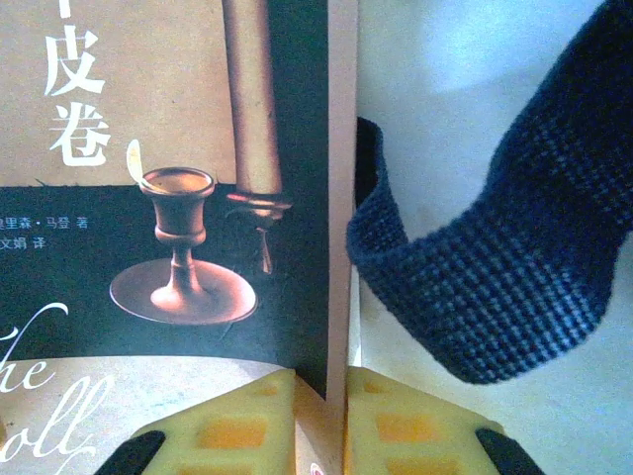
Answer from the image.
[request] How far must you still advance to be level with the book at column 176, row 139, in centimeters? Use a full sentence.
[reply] In the pointing direction, the distance still to close between the jaws and the book at column 176, row 139 is 2.5 centimeters.
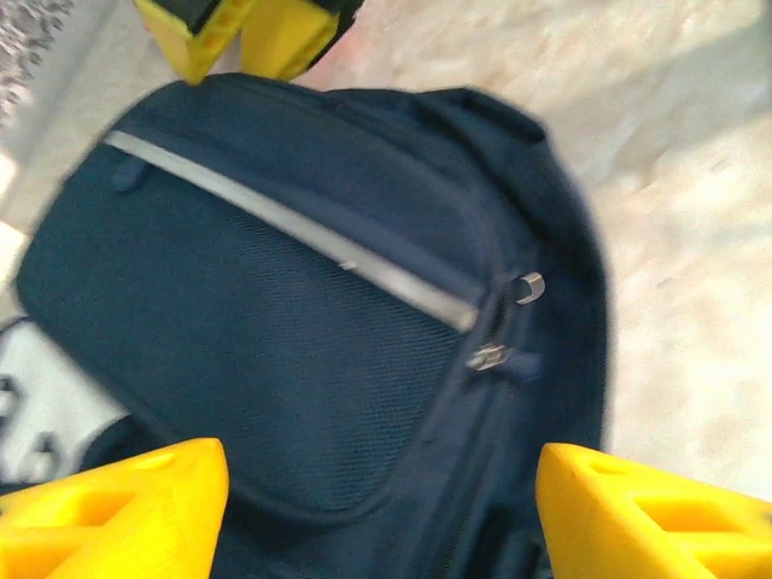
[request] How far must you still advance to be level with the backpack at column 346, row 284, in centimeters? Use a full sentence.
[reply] In the pointing direction, the distance still to close between the jaws and the backpack at column 346, row 284 is 11.3 centimeters.
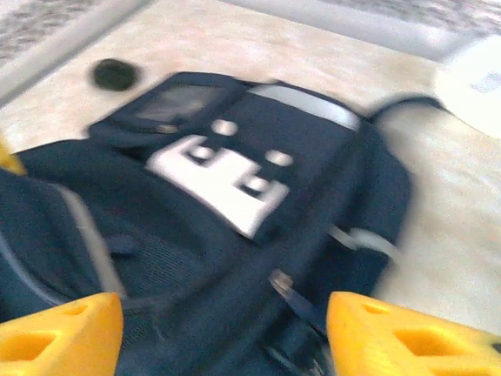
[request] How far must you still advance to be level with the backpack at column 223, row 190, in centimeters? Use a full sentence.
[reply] In the pointing direction, the distance still to close between the jaws and the backpack at column 223, row 190 is 17.4 centimeters.
